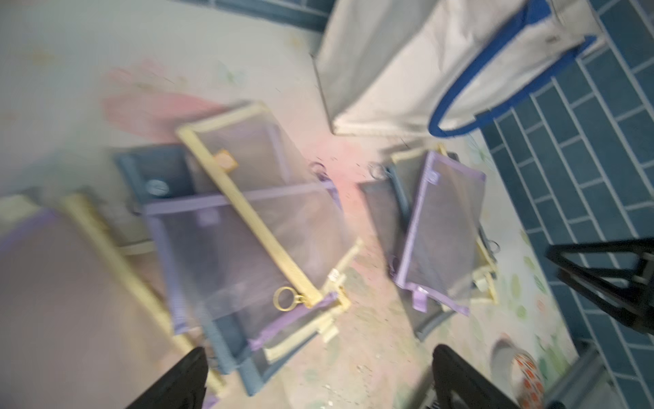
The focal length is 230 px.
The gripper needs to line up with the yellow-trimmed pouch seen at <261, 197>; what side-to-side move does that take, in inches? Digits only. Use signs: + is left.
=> 2.8
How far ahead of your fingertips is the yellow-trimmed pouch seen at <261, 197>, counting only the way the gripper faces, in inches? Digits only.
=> 7.9
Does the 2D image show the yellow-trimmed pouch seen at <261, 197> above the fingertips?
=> yes
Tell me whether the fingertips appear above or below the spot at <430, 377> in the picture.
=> above
